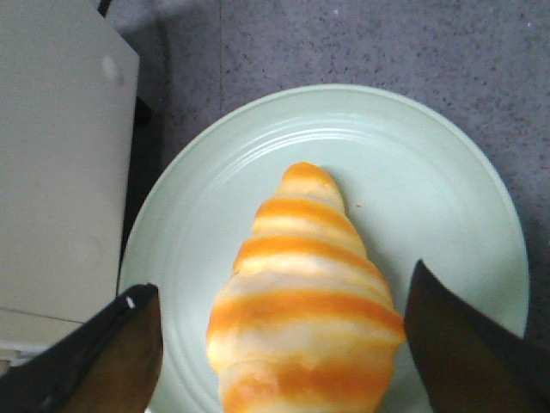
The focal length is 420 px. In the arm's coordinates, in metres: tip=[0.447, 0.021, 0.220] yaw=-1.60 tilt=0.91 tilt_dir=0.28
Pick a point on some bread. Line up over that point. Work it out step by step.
Bread: at (305, 301)
Spot straight below the gripper: (324, 335)
Offset right in the picture ≈ -0.005 m
Offset up in the picture ≈ 0.013 m
Picture right, in the arm's axes = (cos(yaw), sin(yaw)) = (cos(-1.60), sin(-1.60)) = (-0.029, -1.000)
Picture up, in the arm's axes = (-sin(yaw), cos(yaw)) = (1.000, -0.029)
Move = offset right × picture right + offset up × picture up = -0.005 × (-0.029, -1.000) + 0.013 × (1.000, -0.029) = (0.013, 0.005) m
New position = tip + move = (0.447, 0.021) + (0.013, 0.005) = (0.460, 0.026) m
Distance to move = √(0.013² + 0.005²) = 0.014 m
Lined up to begin with (within 0.02 m)? 0.014 < 0.02, so yes
